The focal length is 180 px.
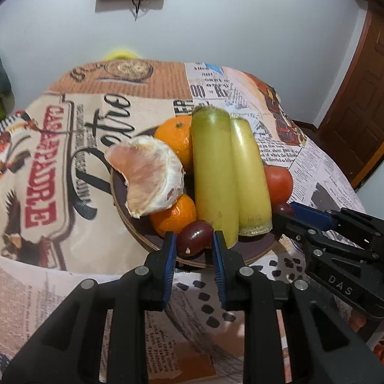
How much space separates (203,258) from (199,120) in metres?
0.105

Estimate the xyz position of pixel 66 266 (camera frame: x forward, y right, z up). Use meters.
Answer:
(0.120, -0.108, -0.064)

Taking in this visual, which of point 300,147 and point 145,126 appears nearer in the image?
point 145,126

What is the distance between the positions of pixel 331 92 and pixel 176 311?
2.322 meters

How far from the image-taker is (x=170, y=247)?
0.324ft

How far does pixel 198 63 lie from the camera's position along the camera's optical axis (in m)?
0.438

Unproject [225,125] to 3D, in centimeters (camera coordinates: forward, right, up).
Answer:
(13.1, 2.6, 5.1)

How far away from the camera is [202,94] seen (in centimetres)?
36.6

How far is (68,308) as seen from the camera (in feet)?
0.156

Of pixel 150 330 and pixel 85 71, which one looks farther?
pixel 85 71

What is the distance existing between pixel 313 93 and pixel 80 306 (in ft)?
7.073

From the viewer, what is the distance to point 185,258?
0.418ft

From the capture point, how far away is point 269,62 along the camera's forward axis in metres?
1.086

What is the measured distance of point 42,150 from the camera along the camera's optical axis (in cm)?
18.4

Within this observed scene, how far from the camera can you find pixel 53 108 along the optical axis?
0.770ft

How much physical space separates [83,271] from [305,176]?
0.317 metres

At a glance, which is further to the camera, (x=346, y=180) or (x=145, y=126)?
(x=346, y=180)

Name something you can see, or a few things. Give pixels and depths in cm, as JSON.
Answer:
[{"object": "dark grape", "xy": [193, 238], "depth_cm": 11.3}, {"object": "plate", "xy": [195, 261], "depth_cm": 12.8}]
